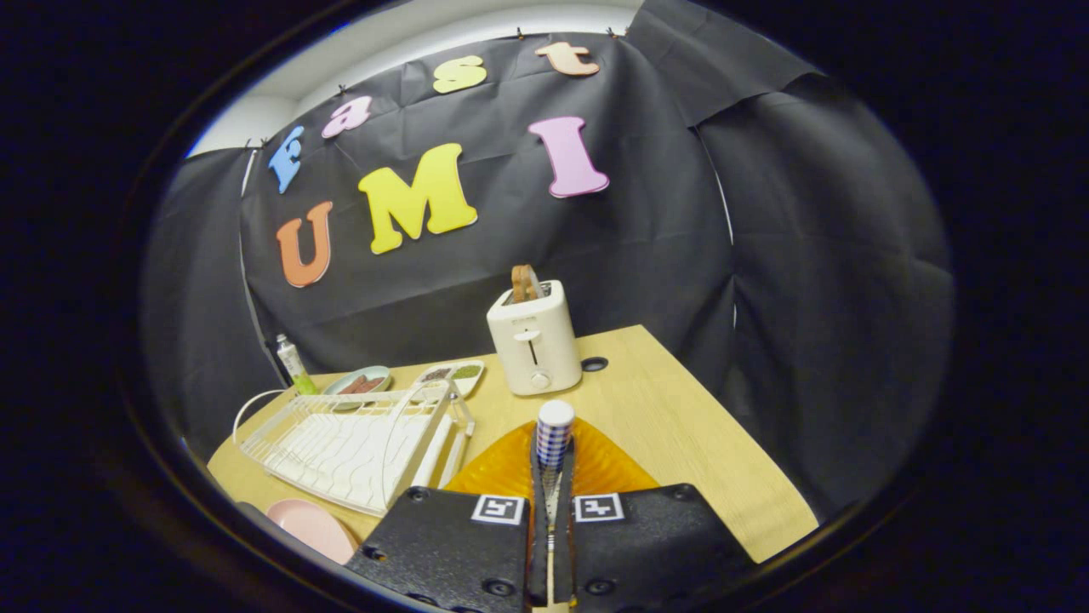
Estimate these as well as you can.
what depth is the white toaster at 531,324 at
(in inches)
I'd estimate 15.3 inches.
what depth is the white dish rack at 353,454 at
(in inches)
I'd estimate 10.7 inches.
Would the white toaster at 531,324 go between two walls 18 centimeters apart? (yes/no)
yes
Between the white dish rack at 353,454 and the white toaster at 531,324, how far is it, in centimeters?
approx 37.0 centimeters
